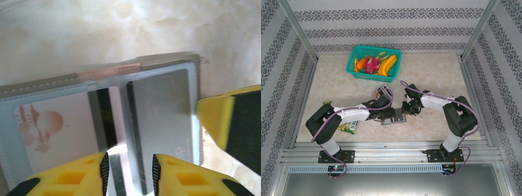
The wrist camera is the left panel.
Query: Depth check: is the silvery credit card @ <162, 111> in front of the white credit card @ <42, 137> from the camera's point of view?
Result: no
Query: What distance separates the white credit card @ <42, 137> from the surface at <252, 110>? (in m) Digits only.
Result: 0.115
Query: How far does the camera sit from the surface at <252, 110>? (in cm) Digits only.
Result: 9.4
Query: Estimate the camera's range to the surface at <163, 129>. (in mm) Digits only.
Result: 122
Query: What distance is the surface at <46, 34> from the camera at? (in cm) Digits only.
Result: 8.8
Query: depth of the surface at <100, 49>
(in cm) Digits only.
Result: 10.3
